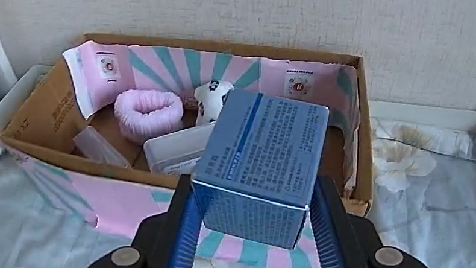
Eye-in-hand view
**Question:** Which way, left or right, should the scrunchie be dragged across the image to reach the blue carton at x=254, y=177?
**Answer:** right

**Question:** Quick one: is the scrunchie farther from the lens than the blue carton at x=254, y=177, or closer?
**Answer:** farther

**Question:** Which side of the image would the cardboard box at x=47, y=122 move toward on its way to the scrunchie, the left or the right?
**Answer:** right

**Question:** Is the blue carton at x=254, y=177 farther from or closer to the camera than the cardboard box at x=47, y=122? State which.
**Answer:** closer

